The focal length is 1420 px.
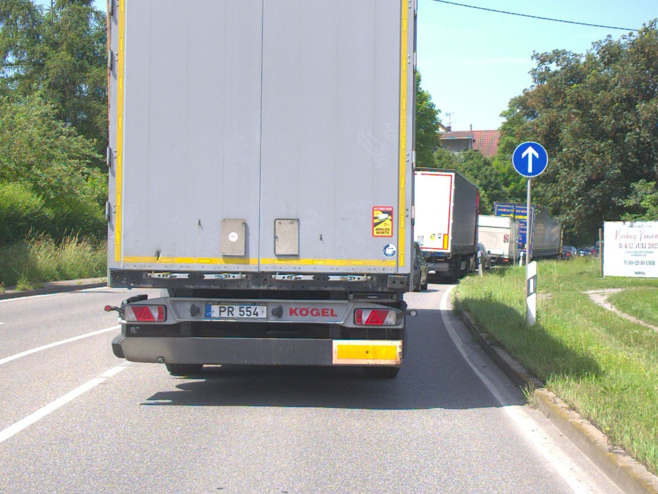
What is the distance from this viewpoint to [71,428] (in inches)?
424

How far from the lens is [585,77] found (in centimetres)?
5745

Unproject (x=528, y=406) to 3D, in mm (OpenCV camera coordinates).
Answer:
(1744, 1379, 12376)

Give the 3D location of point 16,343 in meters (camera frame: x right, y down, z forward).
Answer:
(-4.01, 1.23, 18.17)

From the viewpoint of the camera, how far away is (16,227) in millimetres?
35117

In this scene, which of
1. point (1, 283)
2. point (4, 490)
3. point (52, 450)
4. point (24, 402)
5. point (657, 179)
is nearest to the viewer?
point (4, 490)

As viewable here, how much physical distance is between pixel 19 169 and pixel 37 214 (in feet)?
9.56

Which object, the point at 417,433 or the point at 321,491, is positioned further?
the point at 417,433

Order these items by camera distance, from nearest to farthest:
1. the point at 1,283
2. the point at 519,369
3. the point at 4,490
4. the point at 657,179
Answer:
the point at 4,490 → the point at 519,369 → the point at 1,283 → the point at 657,179

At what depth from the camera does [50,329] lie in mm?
20561

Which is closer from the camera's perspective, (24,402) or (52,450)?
(52,450)

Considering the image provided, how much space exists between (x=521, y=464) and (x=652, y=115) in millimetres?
41062

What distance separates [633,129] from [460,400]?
38.8 metres

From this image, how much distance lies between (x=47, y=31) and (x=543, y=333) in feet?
129

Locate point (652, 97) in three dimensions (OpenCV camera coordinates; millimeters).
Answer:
(11317, -5204, 49587)

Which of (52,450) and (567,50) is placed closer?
(52,450)

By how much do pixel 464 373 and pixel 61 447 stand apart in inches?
253

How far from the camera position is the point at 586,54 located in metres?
57.2

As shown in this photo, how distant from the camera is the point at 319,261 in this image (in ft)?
38.4

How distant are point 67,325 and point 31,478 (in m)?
12.8

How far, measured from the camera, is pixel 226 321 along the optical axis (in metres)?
11.9

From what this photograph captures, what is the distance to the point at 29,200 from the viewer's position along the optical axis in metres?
36.7

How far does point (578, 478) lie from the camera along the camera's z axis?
8.84 m
